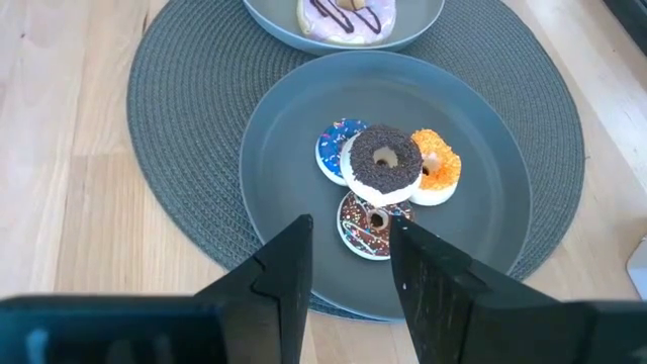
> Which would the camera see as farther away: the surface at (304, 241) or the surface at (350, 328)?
the surface at (350, 328)
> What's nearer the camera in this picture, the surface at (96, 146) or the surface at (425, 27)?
the surface at (96, 146)
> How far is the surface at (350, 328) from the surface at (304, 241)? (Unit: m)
0.133 metres
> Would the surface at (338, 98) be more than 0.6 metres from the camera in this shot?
no
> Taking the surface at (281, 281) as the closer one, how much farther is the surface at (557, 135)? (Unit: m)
0.212 metres
